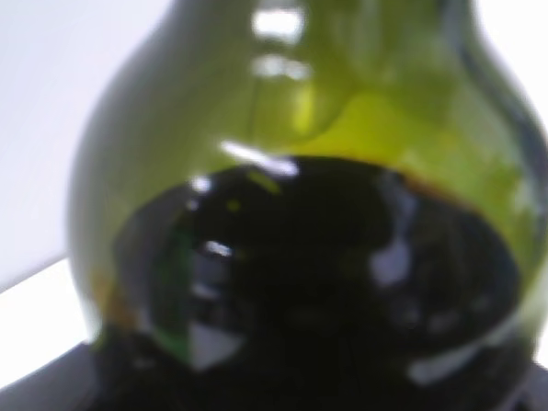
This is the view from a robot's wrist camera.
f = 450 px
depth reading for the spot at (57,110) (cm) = 27.5
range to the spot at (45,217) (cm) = 29.1
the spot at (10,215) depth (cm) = 27.4
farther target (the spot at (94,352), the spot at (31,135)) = spot at (31,135)
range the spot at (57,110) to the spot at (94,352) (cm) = 23.1
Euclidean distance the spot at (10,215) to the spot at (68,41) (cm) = 10.8
